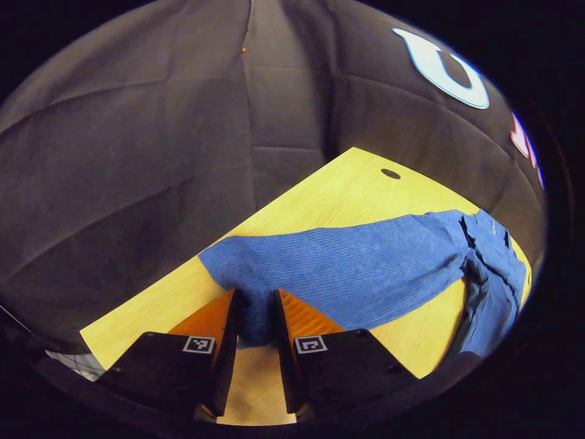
I'd like the distance from the camera to the yellow desk at column 328, row 189. No need to be exact.
=> 33 centimeters.
I'd like the distance from the camera to the spot at column 309, row 342. No need to be exact.
=> 7 centimeters.
I'd like the distance from the camera to the spot at column 187, row 167. No need to be exact.
=> 47 centimeters.
I'd like the distance from the camera to the spot at column 260, row 326. No need to be exact.
=> 12 centimeters.
I'd like the distance from the camera to the spot at column 294, row 138. No need to be exact.
=> 65 centimeters.
I'd like the distance from the camera to the spot at column 317, row 297. No need to be exact.
=> 15 centimeters.
Let me know the depth of the spot at column 88, row 219. No need to be exact.
=> 27 centimeters.
Depth to the spot at column 139, row 127, please. No need to be exact.
=> 30 centimeters.
